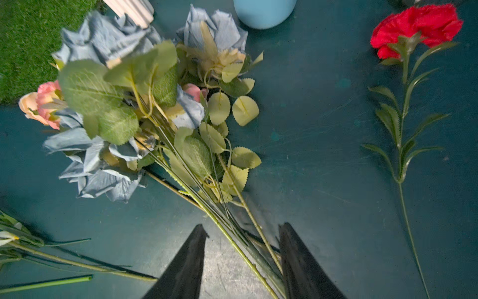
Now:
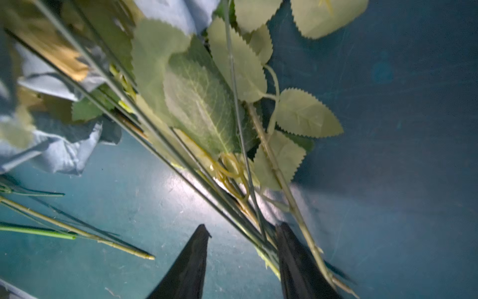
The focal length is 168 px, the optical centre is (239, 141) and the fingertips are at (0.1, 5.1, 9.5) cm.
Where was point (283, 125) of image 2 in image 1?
[235, 163]
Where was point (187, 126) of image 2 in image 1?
[190, 163]
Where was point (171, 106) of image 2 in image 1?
[184, 155]
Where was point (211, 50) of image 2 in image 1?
[200, 134]
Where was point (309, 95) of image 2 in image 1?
[247, 149]
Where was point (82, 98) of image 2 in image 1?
[143, 157]
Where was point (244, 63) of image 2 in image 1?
[215, 137]
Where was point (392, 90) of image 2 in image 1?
[280, 143]
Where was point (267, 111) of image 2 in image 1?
[227, 157]
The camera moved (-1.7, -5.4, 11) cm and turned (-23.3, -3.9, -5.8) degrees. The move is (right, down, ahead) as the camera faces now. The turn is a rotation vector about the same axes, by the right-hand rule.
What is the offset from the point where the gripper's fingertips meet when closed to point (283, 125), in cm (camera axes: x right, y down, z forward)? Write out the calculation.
Match in image 1: (235, 163)
Lens distortion: small
Corrected for the turn = (235, 163) rotated by (23.3, 3.9, 5.8) degrees = (248, 93)
Disparity in x = 248 - 283 = -35 px
Pixels from centre = 248 - 239 = 9 px
Depth = (focal length * move right - pixels from centre * move ahead) / disparity = (168 * (-1.7) - 9 * 11) / (-35) = (-285.6 - 99) / (-35) = -384.6 / (-35) = 11.0 cm
Right of the camera = (x - centre x) * depth / focal length = (283 - 239) * 11.0 / 168 = 2.9 cm
Down from the camera = (y - centre y) * depth / focal length = (125 - 141) * 11.0 / 168 = -1.0 cm
From the fingertips = (right, down, depth) - fingertips = (2.9, -1.0, 11.0) - (0.1, 5.1, 9.5) = (2.8, -6.1, 1.5) cm
If I closed now, would that point be between the fingertips? no
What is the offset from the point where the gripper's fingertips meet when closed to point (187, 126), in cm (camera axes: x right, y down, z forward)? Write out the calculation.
Match in image 1: (190, 163)
Lens distortion: small, but non-square pixels can throw off triangulation
Depth by eye ≈ 8.8 cm
Right of the camera = (x - centre x) * depth / focal length = (187 - 239) * 8.8 / 168 = -2.7 cm
Down from the camera = (y - centre y) * depth / focal length = (126 - 141) * 8.8 / 168 = -0.8 cm
From the fingertips = (right, down, depth) - fingertips = (-2.7, -0.8, 8.8) - (0.1, 5.1, 9.5) = (-2.8, -5.9, -0.7) cm
If I closed now, would that point be between the fingertips? no
